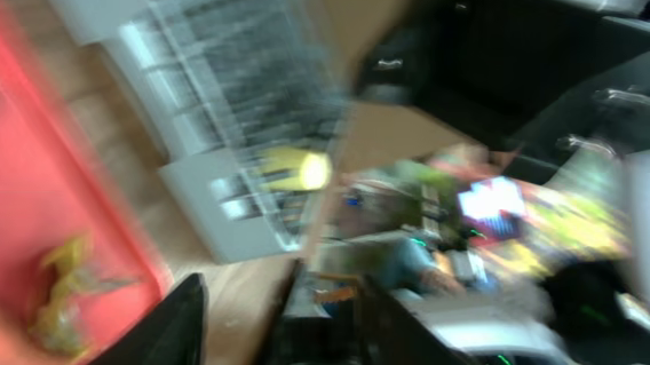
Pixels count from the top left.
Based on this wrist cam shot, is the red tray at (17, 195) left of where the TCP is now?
yes
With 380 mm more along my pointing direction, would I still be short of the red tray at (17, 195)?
no
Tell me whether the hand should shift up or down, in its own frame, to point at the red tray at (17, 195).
down
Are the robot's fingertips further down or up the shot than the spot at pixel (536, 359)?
up
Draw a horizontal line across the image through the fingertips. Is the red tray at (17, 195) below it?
no
